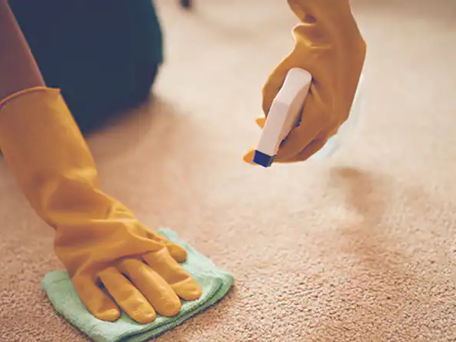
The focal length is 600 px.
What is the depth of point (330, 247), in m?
0.671
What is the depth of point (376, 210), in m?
0.717
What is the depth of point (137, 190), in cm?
77.1
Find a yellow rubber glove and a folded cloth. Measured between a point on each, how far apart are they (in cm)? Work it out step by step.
Yellow rubber glove: pixel (87, 213), depth ~ 63.5 cm
Folded cloth: pixel (125, 324), depth ~ 58.1 cm
Gap across the image ~ 11.7 cm
Depth gap = 63.5 - 58.1 = 5.4 cm
Distance = sqrt(gap across the image**2 + depth gap**2) = sqrt(11.7**2 + 5.4**2) = 12.9 cm
